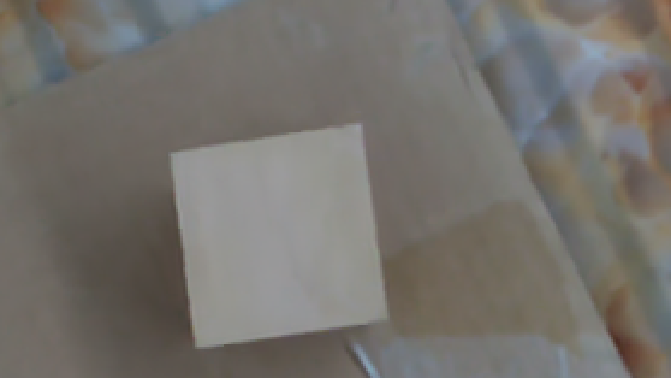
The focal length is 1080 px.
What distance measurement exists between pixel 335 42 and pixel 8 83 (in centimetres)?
12.1

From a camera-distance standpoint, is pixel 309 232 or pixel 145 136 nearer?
pixel 309 232

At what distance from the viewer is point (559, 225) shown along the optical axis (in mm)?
399

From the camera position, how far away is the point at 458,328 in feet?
1.272

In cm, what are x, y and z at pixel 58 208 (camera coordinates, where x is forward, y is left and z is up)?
(38.6, 10.0, -0.7)

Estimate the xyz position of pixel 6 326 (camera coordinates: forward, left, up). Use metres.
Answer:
(0.379, 0.118, -0.049)

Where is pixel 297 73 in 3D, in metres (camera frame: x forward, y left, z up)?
(0.396, 0.014, 0.042)

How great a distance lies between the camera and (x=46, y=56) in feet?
1.301

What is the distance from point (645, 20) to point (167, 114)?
17.5cm

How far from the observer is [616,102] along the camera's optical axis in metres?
0.405

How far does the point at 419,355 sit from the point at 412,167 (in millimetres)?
67

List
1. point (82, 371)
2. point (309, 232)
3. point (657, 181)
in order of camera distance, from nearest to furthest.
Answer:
1. point (309, 232)
2. point (82, 371)
3. point (657, 181)

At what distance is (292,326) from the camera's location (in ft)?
1.067

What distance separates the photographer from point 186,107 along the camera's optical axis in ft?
1.290

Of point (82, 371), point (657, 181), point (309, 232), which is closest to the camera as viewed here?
point (309, 232)

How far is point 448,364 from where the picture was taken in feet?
1.266

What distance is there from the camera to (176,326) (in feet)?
1.254

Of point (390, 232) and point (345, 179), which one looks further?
point (390, 232)

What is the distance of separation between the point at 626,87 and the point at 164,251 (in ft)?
0.575

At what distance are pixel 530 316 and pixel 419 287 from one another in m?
0.040

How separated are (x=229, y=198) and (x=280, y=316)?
0.128ft

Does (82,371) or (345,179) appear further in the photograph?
(82,371)

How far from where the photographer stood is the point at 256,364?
15.04 inches
